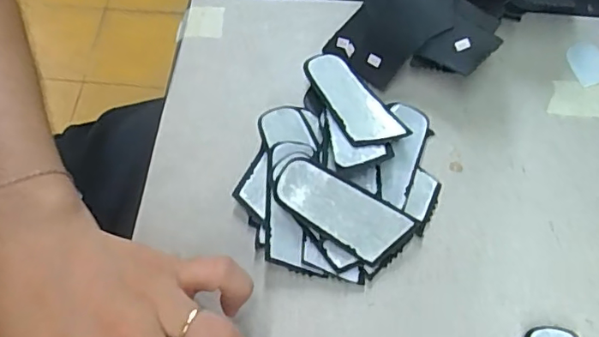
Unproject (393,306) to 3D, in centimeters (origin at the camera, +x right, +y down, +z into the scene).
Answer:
(4.9, 7.1, 28.2)

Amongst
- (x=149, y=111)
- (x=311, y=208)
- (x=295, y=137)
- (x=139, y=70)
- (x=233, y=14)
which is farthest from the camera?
(x=139, y=70)

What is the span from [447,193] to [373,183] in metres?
0.045

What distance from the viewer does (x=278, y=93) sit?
322mm

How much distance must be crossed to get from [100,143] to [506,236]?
382 millimetres

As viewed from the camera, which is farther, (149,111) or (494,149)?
(149,111)

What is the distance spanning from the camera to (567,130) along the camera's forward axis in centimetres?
31.1

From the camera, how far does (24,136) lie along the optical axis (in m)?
0.283

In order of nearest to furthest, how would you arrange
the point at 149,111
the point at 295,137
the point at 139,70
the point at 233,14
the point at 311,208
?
1. the point at 311,208
2. the point at 295,137
3. the point at 233,14
4. the point at 149,111
5. the point at 139,70

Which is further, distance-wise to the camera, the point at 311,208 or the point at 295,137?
the point at 295,137

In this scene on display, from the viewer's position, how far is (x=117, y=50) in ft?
4.148

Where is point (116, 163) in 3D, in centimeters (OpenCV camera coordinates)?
(-17.0, -0.5, 51.5)

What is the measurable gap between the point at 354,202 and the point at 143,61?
108.3 centimetres

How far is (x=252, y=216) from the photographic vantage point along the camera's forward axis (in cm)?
29.7

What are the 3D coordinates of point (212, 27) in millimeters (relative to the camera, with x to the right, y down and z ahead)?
(-55, -90, 349)

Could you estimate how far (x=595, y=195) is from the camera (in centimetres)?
29.4

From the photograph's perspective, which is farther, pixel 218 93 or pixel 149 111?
pixel 149 111

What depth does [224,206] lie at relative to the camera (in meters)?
0.302

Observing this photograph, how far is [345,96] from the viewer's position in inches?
12.25

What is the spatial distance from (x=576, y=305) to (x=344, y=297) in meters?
0.117

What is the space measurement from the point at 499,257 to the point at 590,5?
6.96 inches

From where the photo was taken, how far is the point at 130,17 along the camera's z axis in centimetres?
127.7

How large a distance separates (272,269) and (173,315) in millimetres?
64
